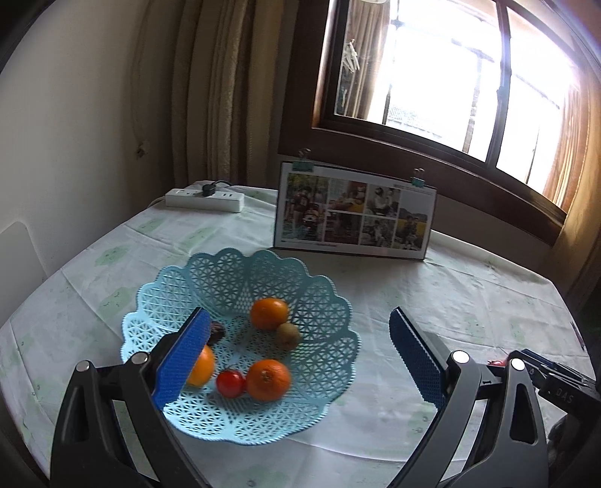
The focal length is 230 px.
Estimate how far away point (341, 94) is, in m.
0.778
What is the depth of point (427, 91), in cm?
68.9
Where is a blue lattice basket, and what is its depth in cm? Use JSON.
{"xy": [224, 283], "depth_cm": 26.8}
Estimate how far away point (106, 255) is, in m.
0.300
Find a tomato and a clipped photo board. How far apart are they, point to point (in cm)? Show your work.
Tomato: at (230, 381), depth ≈ 16.5 cm
Clipped photo board: at (330, 209), depth ≈ 37.4 cm
Offset in the image plane ≈ 20.8 cm
Depth offset = 37.4 - 16.5 = 20.9 cm
Straight-line distance = √(offset in the image plane² + depth offset²) = √(20.8² + 20.9²) = 29.5 cm
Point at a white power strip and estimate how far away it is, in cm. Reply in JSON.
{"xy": [184, 199], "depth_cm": 46.4}
